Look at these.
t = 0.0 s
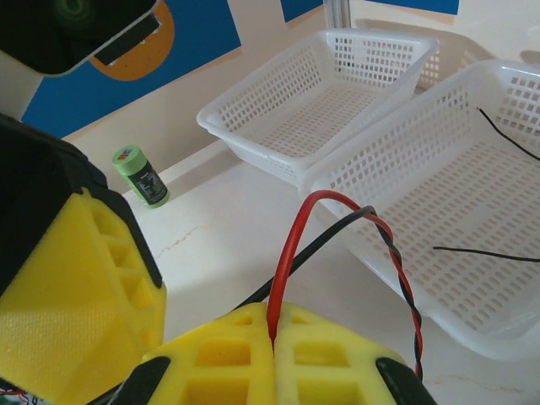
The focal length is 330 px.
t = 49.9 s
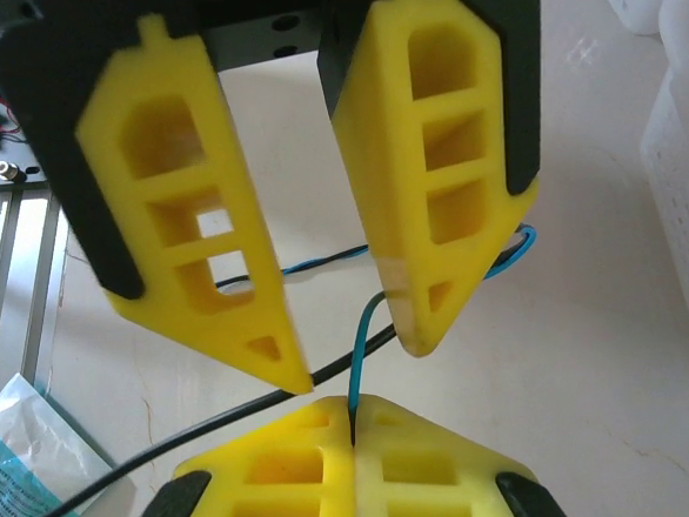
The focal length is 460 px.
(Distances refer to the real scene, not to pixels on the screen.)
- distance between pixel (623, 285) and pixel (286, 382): 27cm
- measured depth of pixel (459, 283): 8cm
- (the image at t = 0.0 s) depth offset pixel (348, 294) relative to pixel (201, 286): -6cm
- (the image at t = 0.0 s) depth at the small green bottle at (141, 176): 54cm
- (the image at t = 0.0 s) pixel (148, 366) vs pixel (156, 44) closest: pixel (148, 366)
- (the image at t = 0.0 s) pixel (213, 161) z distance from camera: 64cm
